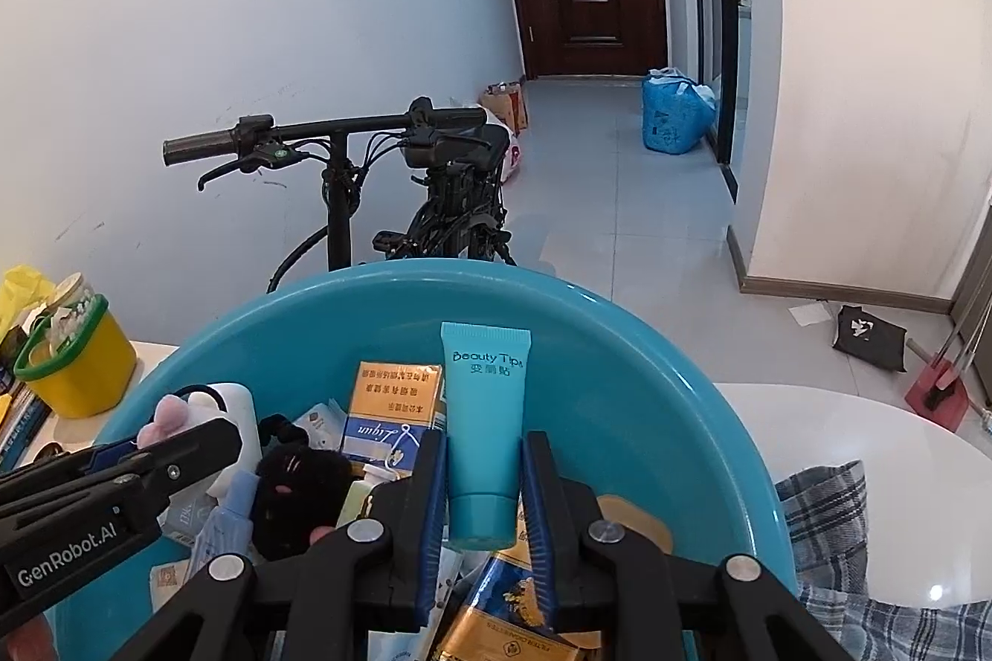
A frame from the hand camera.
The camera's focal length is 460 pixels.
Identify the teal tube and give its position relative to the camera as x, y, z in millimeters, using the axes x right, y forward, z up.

(3, 132, -9)

